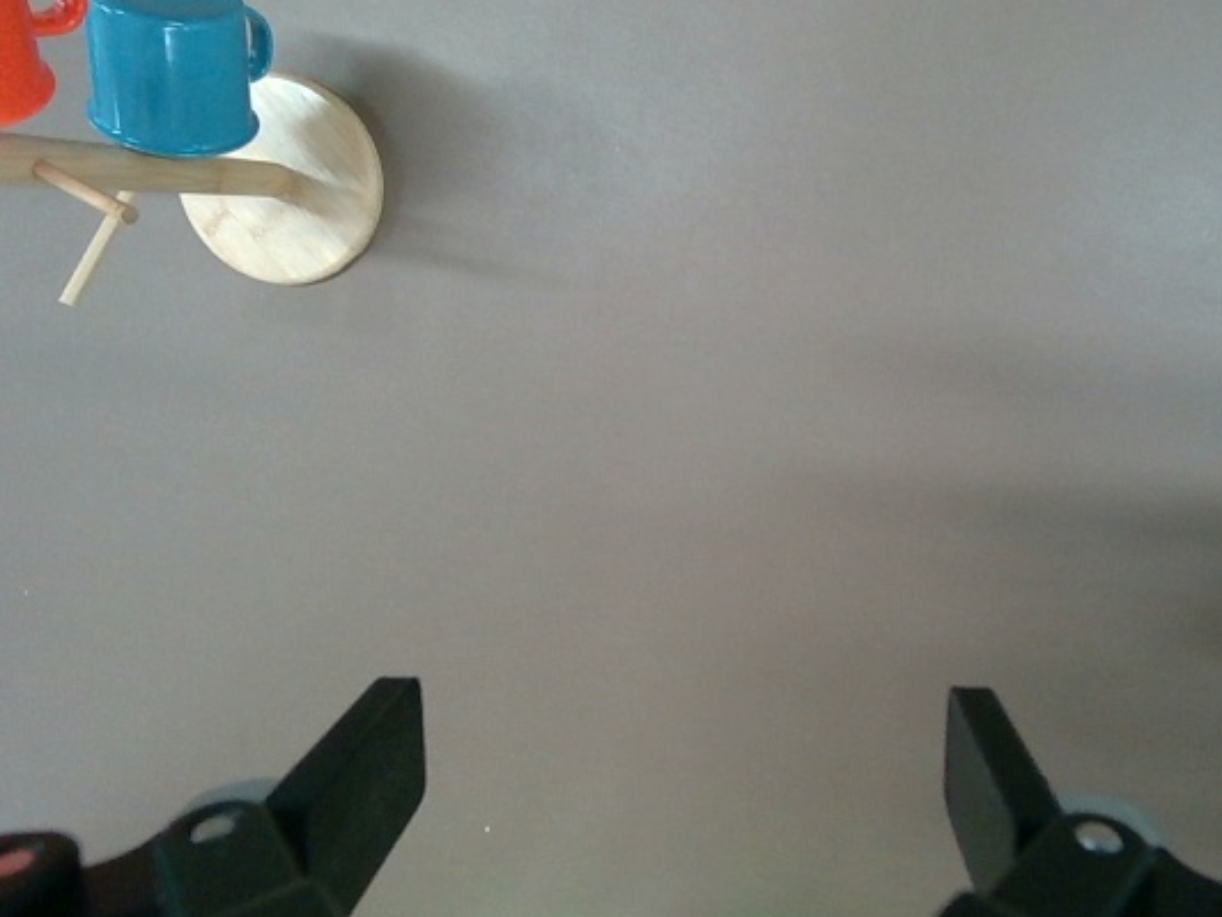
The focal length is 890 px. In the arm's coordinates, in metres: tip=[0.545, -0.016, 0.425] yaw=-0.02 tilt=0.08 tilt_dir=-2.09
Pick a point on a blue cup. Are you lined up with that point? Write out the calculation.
Blue cup: pixel (175, 44)
Going straight down, the gripper lands at: (750, 394)
Error right in the image ≈ -0.257 m
Error up in the image ≈ 0.192 m
Image right, in the arm's axes = (cos(yaw), sin(yaw)) = (cos(-0.02), sin(-0.02)) = (1.000, -0.020)
Image up, in the arm's axes = (-sin(yaw), cos(yaw)) = (0.020, 1.000)
Move = error right × image right + error up × image up = -0.257 × (1.000, -0.020) + 0.192 × (0.020, 1.000) = (-0.253, 0.197) m
New position = tip + move = (0.545, -0.016) + (-0.253, 0.197) = (0.292, 0.181) m
Length of the move = √((-0.253)² + 0.197²) = 0.321 m
Lined up (within 0.02 m)? 0.321 ≥ 0.02, so no
